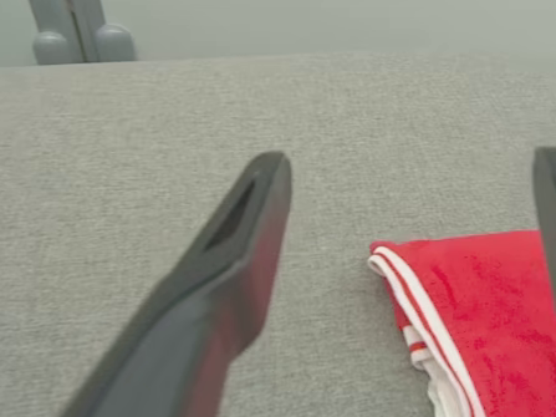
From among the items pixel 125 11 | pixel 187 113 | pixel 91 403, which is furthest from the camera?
pixel 125 11

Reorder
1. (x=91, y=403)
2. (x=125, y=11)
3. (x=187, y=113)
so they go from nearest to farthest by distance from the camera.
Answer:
1. (x=91, y=403)
2. (x=187, y=113)
3. (x=125, y=11)

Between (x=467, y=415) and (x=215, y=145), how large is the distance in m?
0.209

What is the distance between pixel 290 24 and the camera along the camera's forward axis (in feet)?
2.474

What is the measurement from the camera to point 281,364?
26.5 cm

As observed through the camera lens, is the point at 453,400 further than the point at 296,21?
No

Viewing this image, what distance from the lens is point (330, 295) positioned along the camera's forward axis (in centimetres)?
28.6

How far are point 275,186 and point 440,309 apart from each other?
0.177m

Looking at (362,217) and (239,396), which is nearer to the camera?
(239,396)

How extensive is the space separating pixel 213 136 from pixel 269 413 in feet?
0.579

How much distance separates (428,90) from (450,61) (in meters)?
0.050

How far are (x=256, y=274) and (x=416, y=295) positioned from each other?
0.183 metres

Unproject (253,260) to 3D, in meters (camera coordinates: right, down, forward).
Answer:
(-0.003, 0.007, 0.088)

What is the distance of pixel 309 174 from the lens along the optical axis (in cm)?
34.5

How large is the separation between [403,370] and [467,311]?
0.116 feet

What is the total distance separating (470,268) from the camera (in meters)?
0.271

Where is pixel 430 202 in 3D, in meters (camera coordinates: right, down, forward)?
(0.083, -0.003, 0.328)

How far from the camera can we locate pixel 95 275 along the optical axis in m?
0.299

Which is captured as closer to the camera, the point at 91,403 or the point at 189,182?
the point at 91,403

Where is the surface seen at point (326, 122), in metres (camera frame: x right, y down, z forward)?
(0.030, -0.053, 0.383)

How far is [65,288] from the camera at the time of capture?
0.968 feet

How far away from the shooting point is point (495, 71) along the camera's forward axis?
436mm

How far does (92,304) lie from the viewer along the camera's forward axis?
11.36 inches
